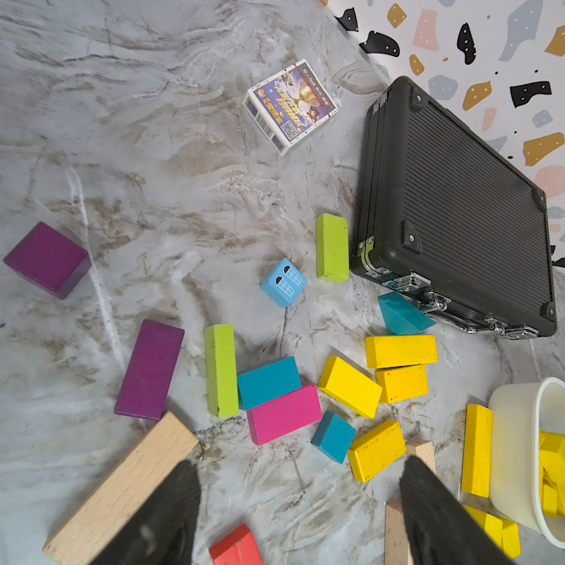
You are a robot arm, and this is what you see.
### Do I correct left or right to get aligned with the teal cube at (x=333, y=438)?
Right.

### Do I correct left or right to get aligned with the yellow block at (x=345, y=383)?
Right.

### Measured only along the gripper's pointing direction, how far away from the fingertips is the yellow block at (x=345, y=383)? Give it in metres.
0.161 m.

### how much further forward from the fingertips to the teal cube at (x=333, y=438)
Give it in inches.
5.0 in.

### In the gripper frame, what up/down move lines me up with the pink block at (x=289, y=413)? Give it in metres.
Down by 0.109 m.

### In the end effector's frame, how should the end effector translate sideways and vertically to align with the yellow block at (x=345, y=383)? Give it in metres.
Right by 0.041 m, then down by 0.111 m.

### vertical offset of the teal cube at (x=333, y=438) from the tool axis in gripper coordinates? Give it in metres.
Down by 0.139 m.

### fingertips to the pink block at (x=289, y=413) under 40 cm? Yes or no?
Yes.

